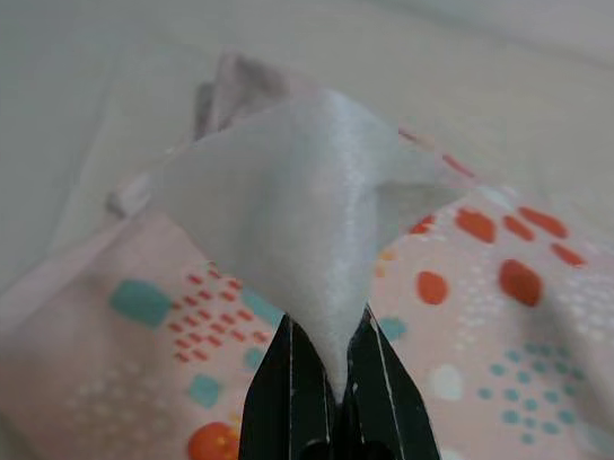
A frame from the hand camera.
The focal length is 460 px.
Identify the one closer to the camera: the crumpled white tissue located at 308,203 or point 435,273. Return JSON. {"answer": "crumpled white tissue located at 308,203"}
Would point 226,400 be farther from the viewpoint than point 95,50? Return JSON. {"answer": false}
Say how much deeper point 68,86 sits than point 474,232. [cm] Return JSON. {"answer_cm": 20.1}
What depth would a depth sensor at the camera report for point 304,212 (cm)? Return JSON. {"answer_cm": 7.6}
